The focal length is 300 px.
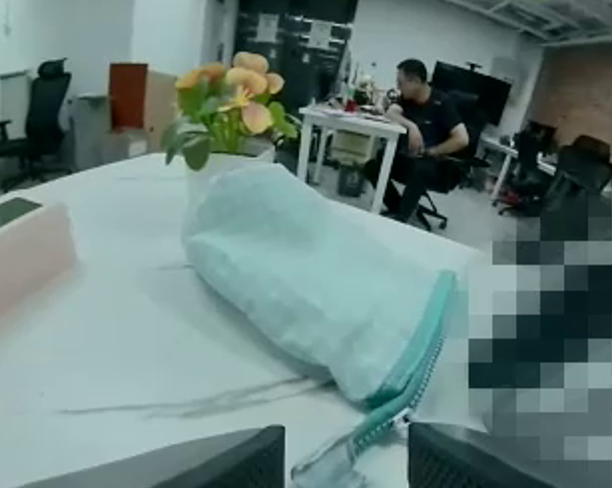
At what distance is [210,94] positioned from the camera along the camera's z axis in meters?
0.236

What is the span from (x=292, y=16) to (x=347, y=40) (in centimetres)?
87.2

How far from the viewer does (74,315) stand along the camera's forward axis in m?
0.162

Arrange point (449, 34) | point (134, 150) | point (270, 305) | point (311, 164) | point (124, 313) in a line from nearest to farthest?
point (270, 305)
point (124, 313)
point (134, 150)
point (311, 164)
point (449, 34)

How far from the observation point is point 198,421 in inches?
4.63

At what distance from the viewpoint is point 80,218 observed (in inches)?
10.63

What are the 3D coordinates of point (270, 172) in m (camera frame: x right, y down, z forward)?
(-0.025, -0.050, 0.210)

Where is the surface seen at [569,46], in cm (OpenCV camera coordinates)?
(351.2, -291.3, 291.7)

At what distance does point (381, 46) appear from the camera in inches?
153.52

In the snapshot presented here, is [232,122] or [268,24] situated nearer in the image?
[232,122]

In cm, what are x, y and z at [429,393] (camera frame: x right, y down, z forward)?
(6.4, 7.8, 13.7)

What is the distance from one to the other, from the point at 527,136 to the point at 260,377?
3682 mm

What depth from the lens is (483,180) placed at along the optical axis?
3.621m

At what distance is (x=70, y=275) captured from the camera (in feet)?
0.632

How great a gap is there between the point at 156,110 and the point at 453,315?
3243 mm

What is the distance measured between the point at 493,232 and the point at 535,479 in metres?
2.995

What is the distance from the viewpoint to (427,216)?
2.508 m

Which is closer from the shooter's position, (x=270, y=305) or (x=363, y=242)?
(x=270, y=305)

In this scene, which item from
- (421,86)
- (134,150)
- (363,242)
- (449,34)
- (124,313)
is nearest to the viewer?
(124,313)

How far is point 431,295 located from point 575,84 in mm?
4779

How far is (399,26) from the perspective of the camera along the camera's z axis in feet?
12.252

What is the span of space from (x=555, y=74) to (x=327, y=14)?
10.889 feet

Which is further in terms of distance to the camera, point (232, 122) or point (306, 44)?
point (306, 44)
